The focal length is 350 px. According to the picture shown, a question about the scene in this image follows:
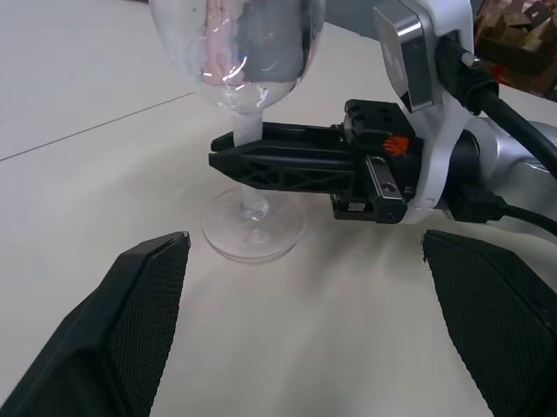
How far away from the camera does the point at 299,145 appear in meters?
0.176

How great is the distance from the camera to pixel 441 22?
0.402 feet

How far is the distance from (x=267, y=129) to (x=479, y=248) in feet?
0.403

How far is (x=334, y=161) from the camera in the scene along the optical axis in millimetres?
170

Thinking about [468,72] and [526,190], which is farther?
[526,190]

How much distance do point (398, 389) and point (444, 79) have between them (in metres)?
0.142

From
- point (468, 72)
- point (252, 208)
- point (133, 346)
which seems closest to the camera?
point (133, 346)

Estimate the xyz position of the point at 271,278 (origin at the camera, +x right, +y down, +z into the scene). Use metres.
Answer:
(-0.005, 0.040, 0.202)

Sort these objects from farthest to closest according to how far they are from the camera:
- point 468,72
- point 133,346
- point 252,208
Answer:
1. point 252,208
2. point 468,72
3. point 133,346

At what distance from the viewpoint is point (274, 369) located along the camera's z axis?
16.4 centimetres

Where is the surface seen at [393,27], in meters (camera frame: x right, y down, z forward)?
(0.042, -0.068, 0.127)

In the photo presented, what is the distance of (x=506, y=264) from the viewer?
7.3 cm

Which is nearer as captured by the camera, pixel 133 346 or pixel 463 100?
pixel 133 346

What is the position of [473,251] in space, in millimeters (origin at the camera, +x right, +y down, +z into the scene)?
(45, 10, 80)

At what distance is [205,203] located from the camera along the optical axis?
0.776 feet

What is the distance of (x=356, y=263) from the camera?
222 mm

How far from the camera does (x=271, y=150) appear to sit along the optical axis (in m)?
0.168

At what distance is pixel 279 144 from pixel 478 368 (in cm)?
12.6

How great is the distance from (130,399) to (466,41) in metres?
0.151

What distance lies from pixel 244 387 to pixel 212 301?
4.7cm

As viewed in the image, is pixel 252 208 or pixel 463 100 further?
pixel 252 208

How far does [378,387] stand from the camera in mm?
167
